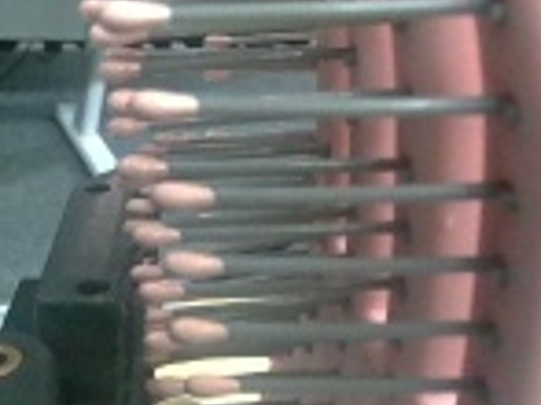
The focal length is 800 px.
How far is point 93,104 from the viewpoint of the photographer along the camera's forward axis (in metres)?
1.785

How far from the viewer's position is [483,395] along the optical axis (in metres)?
0.065

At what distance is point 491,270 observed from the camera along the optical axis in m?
0.061

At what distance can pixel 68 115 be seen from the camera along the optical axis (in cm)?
185.2

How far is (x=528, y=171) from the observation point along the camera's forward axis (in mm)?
57
